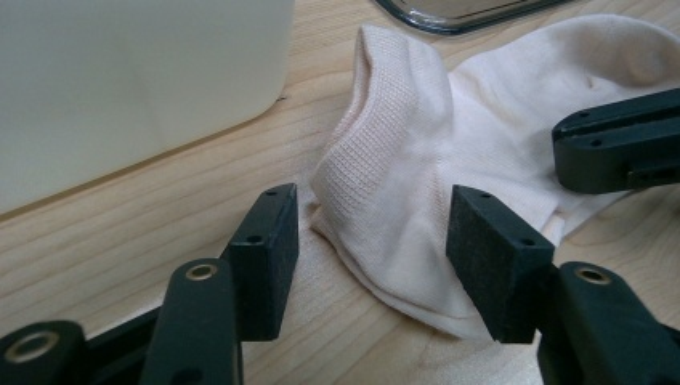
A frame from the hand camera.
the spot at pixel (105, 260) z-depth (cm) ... 9.8
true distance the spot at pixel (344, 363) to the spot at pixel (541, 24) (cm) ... 22.6
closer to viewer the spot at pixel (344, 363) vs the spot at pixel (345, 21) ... spot at pixel (344, 363)
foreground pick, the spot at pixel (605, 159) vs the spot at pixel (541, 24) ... spot at pixel (605, 159)
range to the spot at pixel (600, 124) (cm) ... 11.7
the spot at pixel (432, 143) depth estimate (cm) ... 11.3
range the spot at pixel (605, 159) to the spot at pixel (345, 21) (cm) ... 13.1
